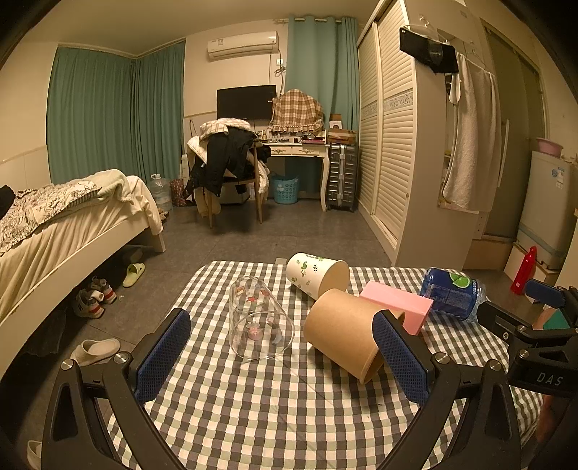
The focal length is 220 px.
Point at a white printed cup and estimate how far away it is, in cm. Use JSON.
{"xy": [318, 277], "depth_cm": 29.0}
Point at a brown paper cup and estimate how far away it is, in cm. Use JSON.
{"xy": [343, 334], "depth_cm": 18.9}
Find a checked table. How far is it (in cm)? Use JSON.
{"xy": [275, 416], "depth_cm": 17.0}
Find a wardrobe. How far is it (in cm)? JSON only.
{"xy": [415, 152], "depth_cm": 95.0}
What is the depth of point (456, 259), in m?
1.197
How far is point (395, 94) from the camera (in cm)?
116.8
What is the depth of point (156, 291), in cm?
111.0
